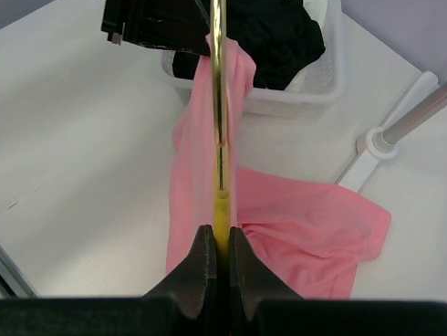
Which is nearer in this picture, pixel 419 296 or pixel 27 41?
pixel 419 296

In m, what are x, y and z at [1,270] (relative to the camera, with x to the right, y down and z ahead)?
(-0.287, 0.133, 0.454)

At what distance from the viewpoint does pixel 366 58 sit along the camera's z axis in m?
0.655

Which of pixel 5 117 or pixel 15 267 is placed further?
pixel 5 117

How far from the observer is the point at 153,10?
0.280 m

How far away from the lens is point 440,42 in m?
0.601

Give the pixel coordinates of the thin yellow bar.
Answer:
[218, 101]

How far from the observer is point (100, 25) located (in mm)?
632

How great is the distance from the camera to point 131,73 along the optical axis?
59.4cm

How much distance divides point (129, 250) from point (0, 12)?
0.498 metres

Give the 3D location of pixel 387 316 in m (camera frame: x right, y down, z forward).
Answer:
(0.015, 0.014, 0.032)

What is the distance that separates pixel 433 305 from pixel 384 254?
52.5 centimetres

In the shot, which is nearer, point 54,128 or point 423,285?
point 423,285

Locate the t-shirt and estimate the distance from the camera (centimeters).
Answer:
(297, 220), 48.0 centimeters

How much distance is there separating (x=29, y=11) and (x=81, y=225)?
0.449m

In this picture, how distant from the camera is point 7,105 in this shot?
0.551m

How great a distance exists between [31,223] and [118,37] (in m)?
0.325

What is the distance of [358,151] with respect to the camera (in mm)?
562

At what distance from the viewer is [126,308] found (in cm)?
3.3
